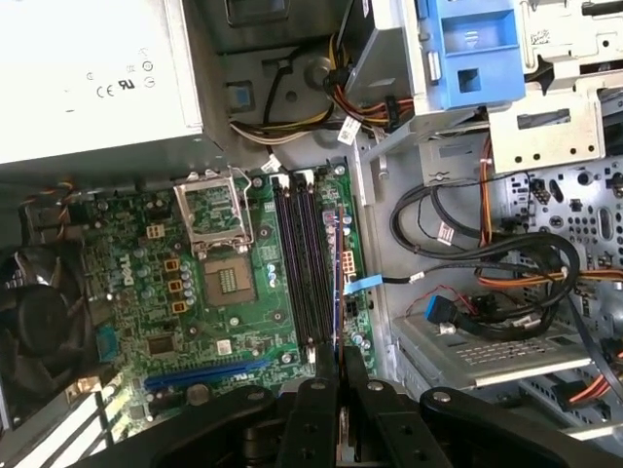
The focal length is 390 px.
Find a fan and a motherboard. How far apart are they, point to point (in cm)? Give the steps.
Fan: pixel (46, 327), depth ≈ 23.1 cm
Motherboard: pixel (191, 263), depth ≈ 33.0 cm
Gap in the image plane ≈ 6.6 cm
Depth gap = 33.0 - 23.1 = 9.9 cm
Distance = √(gap in the image plane² + depth gap²) = √(6.6² + 9.9²) = 11.9 cm
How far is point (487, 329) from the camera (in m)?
0.271
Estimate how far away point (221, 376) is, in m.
0.339
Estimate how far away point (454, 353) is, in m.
0.264
